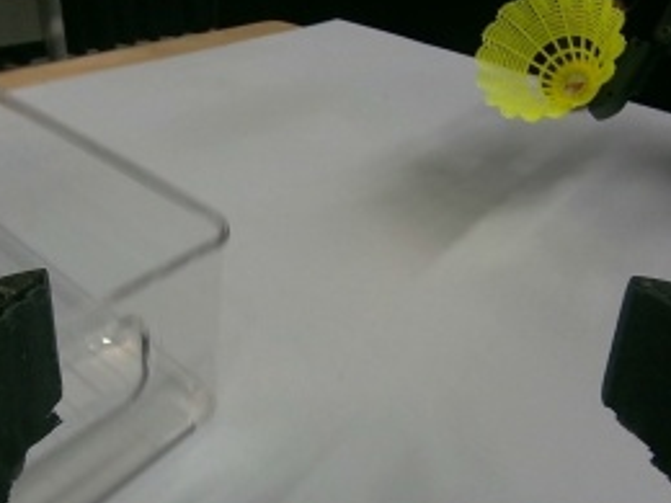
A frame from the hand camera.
Which is farther out, the surface at (x=313, y=272) or the surface at (x=197, y=68)? -> surface at (x=197, y=68)
Is the distance from the camera to the shuttlecock near (x=553, y=50) smaller than the distance from the camera to the surface at (x=504, y=390)? True or false? -> false
the camera and the surface at (x=261, y=39) less than 60 inches apart? True or false? -> true
